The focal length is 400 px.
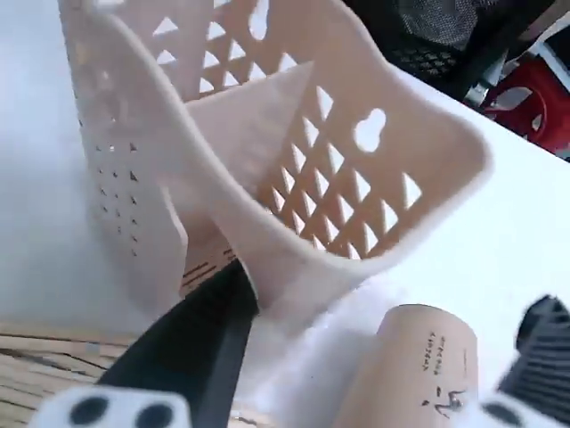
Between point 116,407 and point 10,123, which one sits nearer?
point 116,407

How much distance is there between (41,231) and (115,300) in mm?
56

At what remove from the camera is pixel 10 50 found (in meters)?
0.258

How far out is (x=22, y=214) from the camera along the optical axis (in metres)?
0.222

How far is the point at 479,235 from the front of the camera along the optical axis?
31.6 cm

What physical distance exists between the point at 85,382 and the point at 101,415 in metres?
0.153

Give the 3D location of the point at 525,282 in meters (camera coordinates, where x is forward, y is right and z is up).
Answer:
(0.307, 0.175, -0.052)

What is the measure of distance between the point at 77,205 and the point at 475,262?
27.5 cm

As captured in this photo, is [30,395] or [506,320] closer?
[30,395]

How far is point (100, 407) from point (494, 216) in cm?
32.7

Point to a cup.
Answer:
[419, 366]

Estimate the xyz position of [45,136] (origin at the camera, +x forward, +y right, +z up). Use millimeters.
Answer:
(245, -151, 47)

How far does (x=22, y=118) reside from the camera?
0.798 feet

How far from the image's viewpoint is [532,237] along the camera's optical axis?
1.078 feet

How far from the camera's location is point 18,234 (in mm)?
218

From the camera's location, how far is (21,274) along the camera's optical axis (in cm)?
21.2

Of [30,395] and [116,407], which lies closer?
[116,407]

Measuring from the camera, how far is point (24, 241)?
0.715 ft
